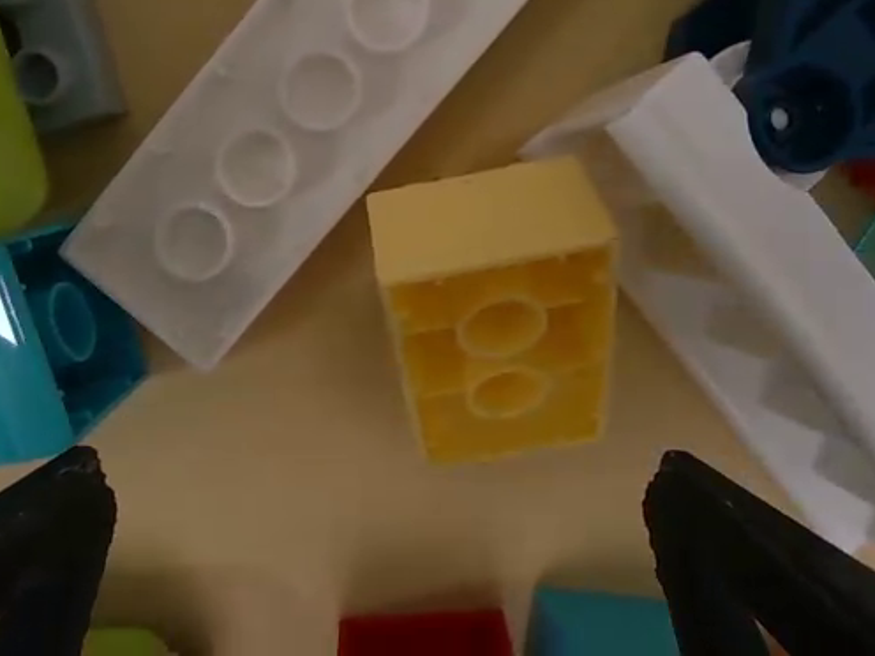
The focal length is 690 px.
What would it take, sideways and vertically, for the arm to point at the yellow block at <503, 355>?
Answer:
Pointing the fingers straight at the yellow block at <503, 355> calls for a shift of 19 millimetres to the right and 12 millimetres up.
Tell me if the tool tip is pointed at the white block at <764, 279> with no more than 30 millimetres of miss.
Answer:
No.
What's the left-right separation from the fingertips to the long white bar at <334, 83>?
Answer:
The lateral move that lines the hand up with the long white bar at <334, 83> is 7 millimetres to the left.
